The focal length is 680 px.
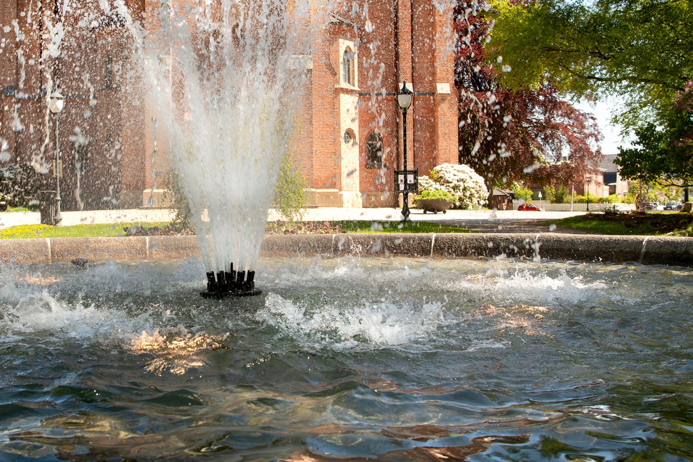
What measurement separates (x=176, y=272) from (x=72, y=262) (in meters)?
2.10

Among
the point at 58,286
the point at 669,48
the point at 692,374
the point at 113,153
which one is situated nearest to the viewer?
the point at 692,374

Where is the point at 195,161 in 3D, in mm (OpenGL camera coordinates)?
(-1794, 830, -7897)

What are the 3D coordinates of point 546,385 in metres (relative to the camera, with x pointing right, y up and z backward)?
(1.15, -0.90, -4.27)

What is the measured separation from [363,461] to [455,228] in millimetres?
12533

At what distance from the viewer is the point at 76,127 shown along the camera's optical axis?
3133 centimetres

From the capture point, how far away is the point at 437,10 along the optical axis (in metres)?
33.3

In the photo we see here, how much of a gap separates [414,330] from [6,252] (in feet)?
24.4

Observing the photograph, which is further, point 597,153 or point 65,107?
point 597,153

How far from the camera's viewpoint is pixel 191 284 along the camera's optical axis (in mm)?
8052

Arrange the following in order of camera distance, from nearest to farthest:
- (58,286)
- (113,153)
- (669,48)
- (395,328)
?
(395,328) → (58,286) → (669,48) → (113,153)

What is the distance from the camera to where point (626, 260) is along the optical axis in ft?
35.1

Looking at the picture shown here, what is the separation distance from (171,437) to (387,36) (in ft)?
103

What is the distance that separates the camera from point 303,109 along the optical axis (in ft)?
86.5

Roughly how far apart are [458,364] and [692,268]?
257 inches

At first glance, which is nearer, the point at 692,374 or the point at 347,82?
the point at 692,374

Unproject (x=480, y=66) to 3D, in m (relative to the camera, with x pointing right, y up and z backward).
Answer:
(7.02, 8.87, -37.56)

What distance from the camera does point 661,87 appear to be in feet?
68.3

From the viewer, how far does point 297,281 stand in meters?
8.45

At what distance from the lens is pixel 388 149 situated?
106 feet

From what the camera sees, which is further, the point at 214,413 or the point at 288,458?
the point at 214,413

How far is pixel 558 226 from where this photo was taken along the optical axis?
18081 mm

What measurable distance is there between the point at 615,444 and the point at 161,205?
12.4 m
